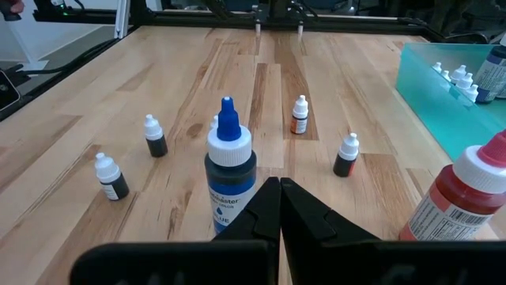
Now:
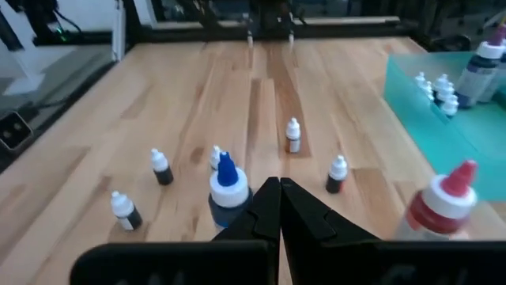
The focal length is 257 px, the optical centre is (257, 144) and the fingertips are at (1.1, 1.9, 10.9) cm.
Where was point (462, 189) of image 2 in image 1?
[503, 158]
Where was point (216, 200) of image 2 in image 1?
[213, 158]
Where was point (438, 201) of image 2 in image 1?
[474, 172]
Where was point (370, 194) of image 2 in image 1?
[381, 179]
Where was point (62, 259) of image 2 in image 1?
[33, 227]
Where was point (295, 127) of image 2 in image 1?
[303, 105]
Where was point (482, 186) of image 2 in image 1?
out of view
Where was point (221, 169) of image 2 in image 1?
[222, 120]
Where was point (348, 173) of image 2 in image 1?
[358, 156]
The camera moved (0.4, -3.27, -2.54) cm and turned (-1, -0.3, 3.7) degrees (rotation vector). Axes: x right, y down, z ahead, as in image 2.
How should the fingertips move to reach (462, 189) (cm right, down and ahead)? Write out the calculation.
Same point in image 1: (503, 158)
Lens distortion: small
Corrected for the turn = (503, 158) rotated by (1, 0.3, -3.7) degrees = (506, 138)
Parallax in y = 138 - 189 = -51 px
Pixels from centre = 138 - 144 = -6 px
Depth = (focal length · move down - pixels from centre · move ahead) / parallax = (257 · (-3.27) - (-6) · (-2.54)) / (-51) = (-840.39 - 15.24) / (-51) = -855.63 / (-51) = 16.8 cm
Right of the camera ≈ 13.6 cm
Down from the camera ≈ 3.0 cm
From the fingertips = (right, down, depth) - fingertips = (13.6, 3.0, 16.8) - (1.1, 1.9, 10.9) = (12.5, 1.1, 5.9) cm
Between the fingers? no
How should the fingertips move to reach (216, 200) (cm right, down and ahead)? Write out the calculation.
Same point in image 1: (213, 158)
Lens distortion: small
Corrected for the turn = (213, 158) rotated by (1, 0.3, -3.7) degrees = (215, 156)
Parallax in y = 156 - 200 = -44 px
Pixels from centre = 156 - 144 = 12 px
Depth = (focal length · move down - pixels from centre · move ahead) / parallax = (257 · (-3.27) - 12 · (-2.54)) / (-44) = (-840.39 - (-30.48)) / (-44) = -809.91 / (-44) = 18.4 cm
Right of the camera = (x - centre x) · depth / focal length = (216 - 257) · 18.4 / 257 = -2.9 cm
Down from the camera = (y - centre y) · depth / focal length = (200 - 144) · 18.4 / 257 = 4.0 cm
From the fingertips = (right, down, depth) - fingertips = (-2.9, 4.0, 18.4) - (1.1, 1.9, 10.9) = (-4.0, 2.1, 7.5) cm
Between the fingers? no
